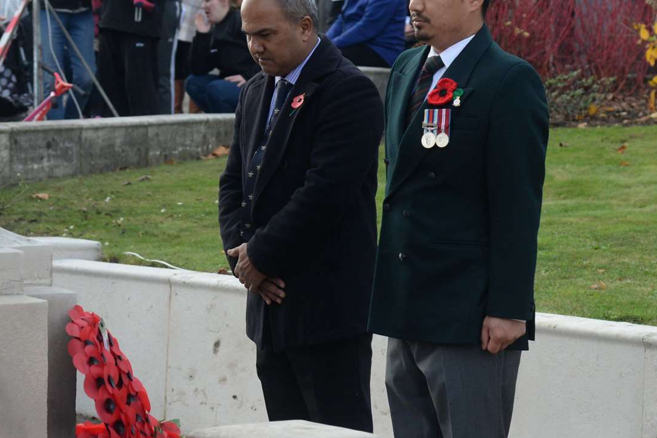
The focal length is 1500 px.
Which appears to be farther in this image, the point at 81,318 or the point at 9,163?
the point at 9,163

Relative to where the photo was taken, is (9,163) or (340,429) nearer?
(340,429)

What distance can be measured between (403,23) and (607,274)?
544 centimetres

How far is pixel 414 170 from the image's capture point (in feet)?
13.6

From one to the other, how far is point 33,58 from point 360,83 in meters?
8.38

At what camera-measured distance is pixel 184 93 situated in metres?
14.4

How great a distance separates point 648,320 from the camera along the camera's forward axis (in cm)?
625

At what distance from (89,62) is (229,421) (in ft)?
22.6

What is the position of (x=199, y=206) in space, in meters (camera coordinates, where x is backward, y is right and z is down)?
(-9.99, -0.86, -0.08)

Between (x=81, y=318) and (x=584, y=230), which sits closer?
(x=81, y=318)

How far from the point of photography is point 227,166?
5.10 metres

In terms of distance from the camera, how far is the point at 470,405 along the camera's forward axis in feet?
13.3

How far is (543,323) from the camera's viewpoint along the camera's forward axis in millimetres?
5640

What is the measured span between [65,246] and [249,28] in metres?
3.08

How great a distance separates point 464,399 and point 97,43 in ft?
35.8

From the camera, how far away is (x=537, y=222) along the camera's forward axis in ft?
13.4

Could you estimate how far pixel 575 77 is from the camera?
43.5 ft

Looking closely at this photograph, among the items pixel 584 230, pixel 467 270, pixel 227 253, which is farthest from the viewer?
pixel 584 230

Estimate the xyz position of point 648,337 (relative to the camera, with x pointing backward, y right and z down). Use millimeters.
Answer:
(-5327, 1132, 421)

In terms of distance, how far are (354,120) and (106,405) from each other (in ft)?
3.88

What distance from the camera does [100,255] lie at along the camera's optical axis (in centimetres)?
771

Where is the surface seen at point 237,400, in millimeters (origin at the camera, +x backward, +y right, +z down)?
(-6708, -405, 809)

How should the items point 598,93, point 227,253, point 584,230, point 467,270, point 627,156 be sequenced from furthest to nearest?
point 598,93 → point 627,156 → point 584,230 → point 227,253 → point 467,270
